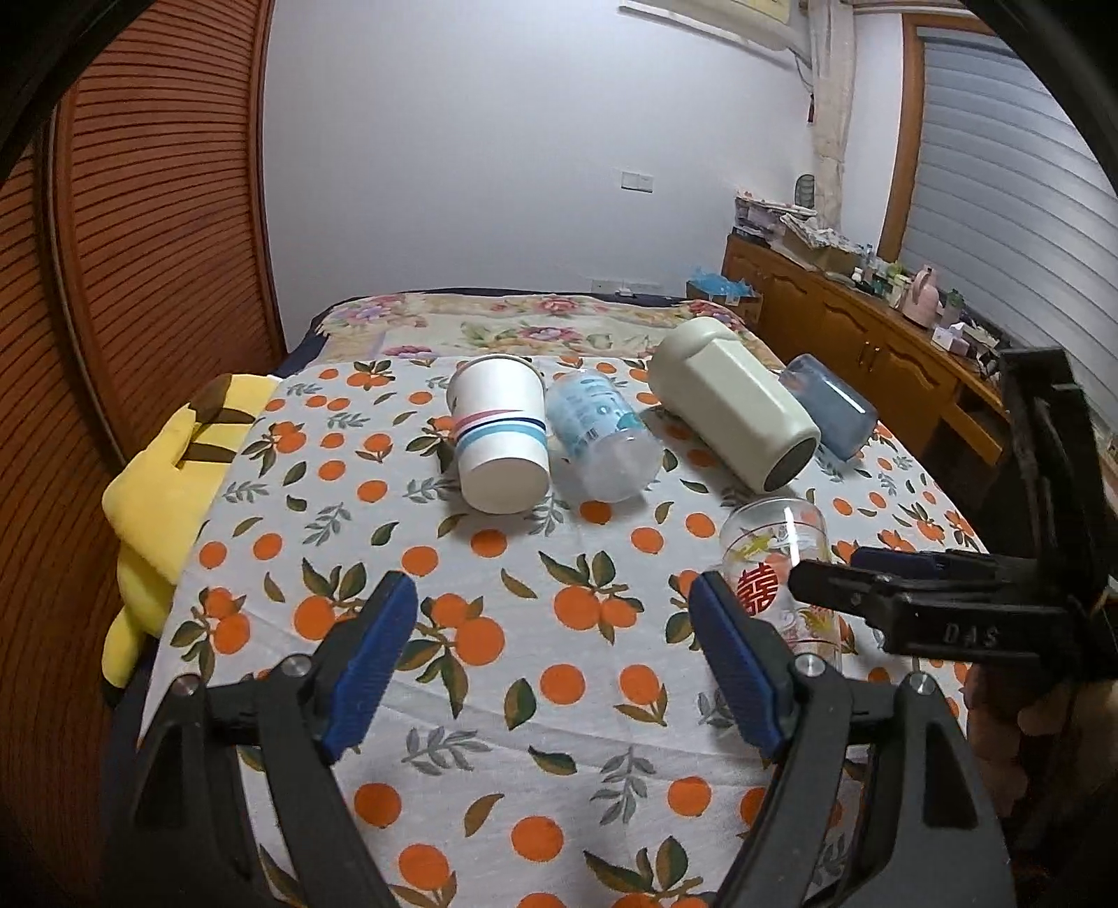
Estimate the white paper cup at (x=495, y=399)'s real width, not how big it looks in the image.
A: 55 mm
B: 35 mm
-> A
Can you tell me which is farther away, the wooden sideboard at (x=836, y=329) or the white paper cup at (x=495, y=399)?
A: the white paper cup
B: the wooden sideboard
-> B
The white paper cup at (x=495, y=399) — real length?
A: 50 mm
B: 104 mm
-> B
